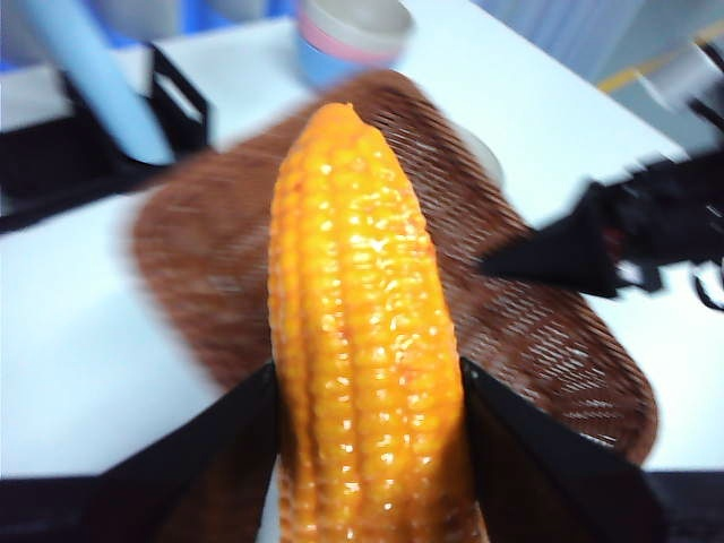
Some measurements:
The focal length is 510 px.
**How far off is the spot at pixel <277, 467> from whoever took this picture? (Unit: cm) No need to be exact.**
12 cm

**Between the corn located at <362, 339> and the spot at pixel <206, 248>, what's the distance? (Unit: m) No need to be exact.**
0.25 m

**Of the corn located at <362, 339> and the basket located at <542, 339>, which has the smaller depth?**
The corn

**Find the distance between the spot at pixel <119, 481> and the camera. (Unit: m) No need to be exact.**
0.06 m

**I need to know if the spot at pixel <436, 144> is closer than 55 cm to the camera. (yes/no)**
Yes

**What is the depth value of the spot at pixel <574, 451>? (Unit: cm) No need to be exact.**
9 cm

